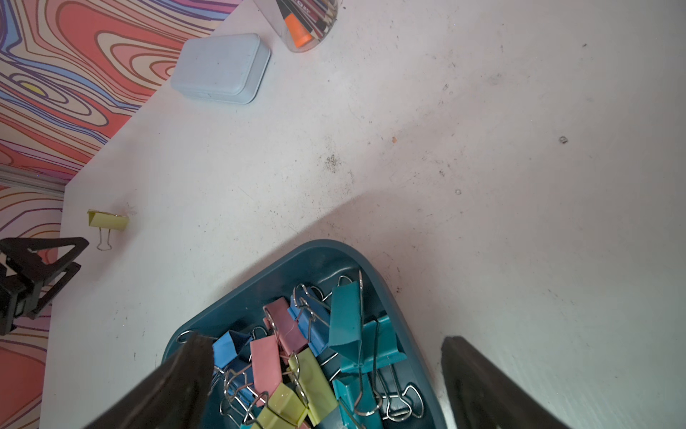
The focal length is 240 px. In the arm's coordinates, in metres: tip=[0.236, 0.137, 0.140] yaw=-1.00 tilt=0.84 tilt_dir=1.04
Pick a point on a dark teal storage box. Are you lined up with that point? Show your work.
Dark teal storage box: at (322, 260)
Going straight down, the gripper lands at: (402, 315)
Gap right in the image ≈ -0.059 m
Gap up in the image ≈ 0.043 m
Image right, in the arm's axes = (cos(yaw), sin(yaw)) = (cos(-1.00), sin(-1.00)) = (0.540, -0.841)
Image up, in the arm's axes = (-sin(yaw), cos(yaw)) = (0.841, 0.540)
Move = gap right · image right + gap up · image up = -0.059 · (0.540, -0.841) + 0.043 · (0.841, 0.540) = (0.004, 0.073) m
New position = tip + move = (0.236, 0.137) + (0.004, 0.073) = (0.240, 0.210) m
Distance to move = √(0.004² + 0.073²) = 0.073 m
Lined up (within 0.02 m)? 0.073 ≥ 0.02, so no
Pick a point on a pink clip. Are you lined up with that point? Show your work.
Pink clip: at (294, 343)
Going straight down, the gripper lands at: (402, 315)
Gap right in the image ≈ -0.099 m
Gap up in the image ≈ -0.027 m
Image right, in the arm's axes = (cos(yaw), sin(yaw)) = (cos(-1.00), sin(-1.00)) = (0.540, -0.841)
Image up, in the arm's axes = (-sin(yaw), cos(yaw)) = (0.841, 0.540)
Move = gap right · image right + gap up · image up = -0.099 · (0.540, -0.841) + (-0.027) · (0.841, 0.540) = (-0.076, 0.069) m
New position = tip + move = (0.236, 0.137) + (-0.076, 0.069) = (0.160, 0.206) m
Distance to move = √((-0.076)² + 0.069²) = 0.103 m
Lined up (within 0.02 m)? 0.103 ≥ 0.02, so no
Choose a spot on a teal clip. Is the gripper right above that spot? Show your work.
Teal clip: at (384, 337)
Going straight down, the gripper lands at: (402, 315)
Gap right in the image ≈ -0.012 m
Gap up in the image ≈ -0.015 m
Image right, in the arm's axes = (cos(yaw), sin(yaw)) = (cos(-1.00), sin(-1.00)) = (0.540, -0.841)
Image up, in the arm's axes = (-sin(yaw), cos(yaw)) = (0.841, 0.540)
Move = gap right · image right + gap up · image up = -0.012 · (0.540, -0.841) + (-0.015) · (0.841, 0.540) = (-0.019, 0.002) m
New position = tip + move = (0.236, 0.137) + (-0.019, 0.002) = (0.217, 0.139) m
Distance to move = √((-0.019)² + 0.002²) = 0.019 m
Lined up (within 0.02 m)? 0.019 < 0.02, so yes
